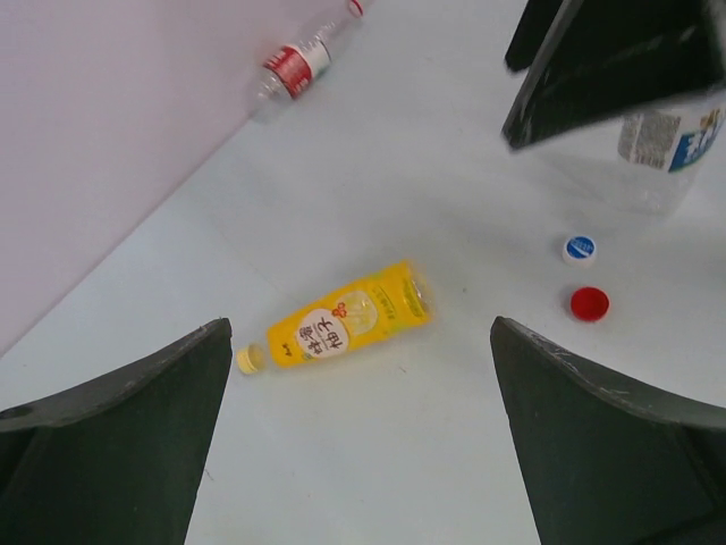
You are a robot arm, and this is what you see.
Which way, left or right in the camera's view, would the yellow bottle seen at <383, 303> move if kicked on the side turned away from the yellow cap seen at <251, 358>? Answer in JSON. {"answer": "left"}
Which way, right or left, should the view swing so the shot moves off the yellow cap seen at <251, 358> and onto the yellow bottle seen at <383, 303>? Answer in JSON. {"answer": "right"}
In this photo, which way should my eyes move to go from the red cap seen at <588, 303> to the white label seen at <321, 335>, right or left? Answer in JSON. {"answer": "left"}
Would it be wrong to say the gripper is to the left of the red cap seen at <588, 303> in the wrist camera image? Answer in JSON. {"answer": "no"}
